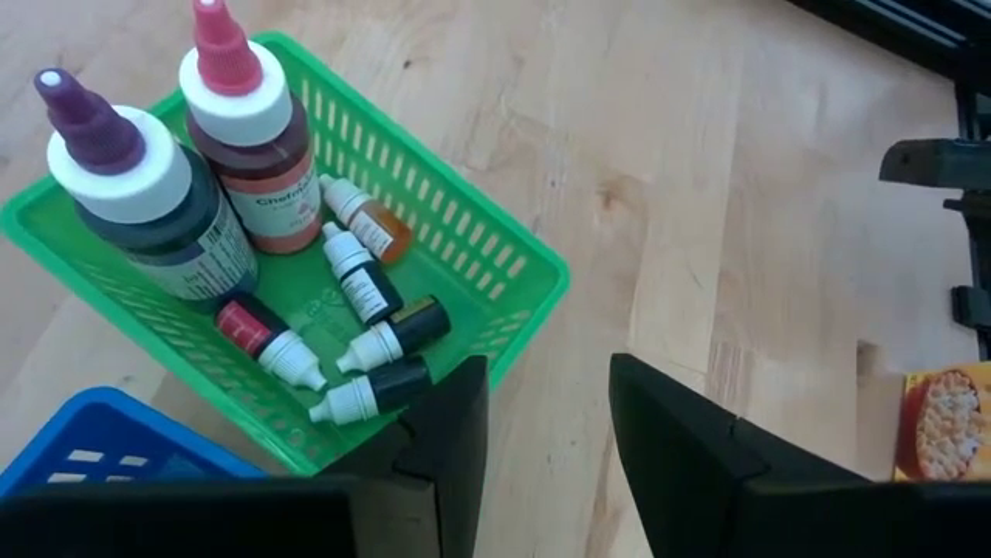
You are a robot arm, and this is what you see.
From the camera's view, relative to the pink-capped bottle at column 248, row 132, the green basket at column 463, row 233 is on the right.
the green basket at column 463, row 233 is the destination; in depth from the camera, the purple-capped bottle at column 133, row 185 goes farther
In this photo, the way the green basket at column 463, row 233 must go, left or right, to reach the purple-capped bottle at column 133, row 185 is left.
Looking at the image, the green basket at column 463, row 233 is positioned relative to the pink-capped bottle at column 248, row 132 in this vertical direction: down.
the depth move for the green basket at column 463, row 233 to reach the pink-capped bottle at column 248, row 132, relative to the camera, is closer
